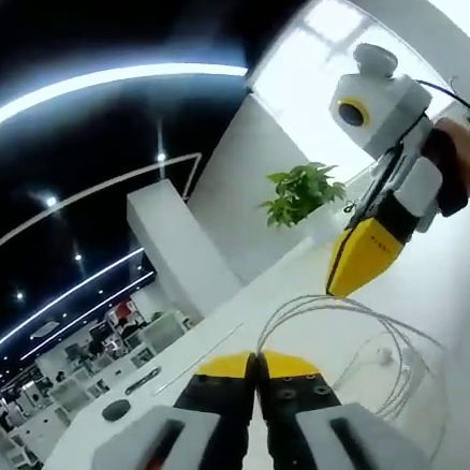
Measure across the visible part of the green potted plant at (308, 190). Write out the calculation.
Physical span ≈ 33.7 cm
Edge pixels: (262, 207), (334, 181)
Span in the image = √((334 - 262)² + (207 - 181)²) = 77 px
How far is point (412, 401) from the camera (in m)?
0.086
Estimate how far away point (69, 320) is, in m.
4.323
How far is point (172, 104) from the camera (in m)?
2.181
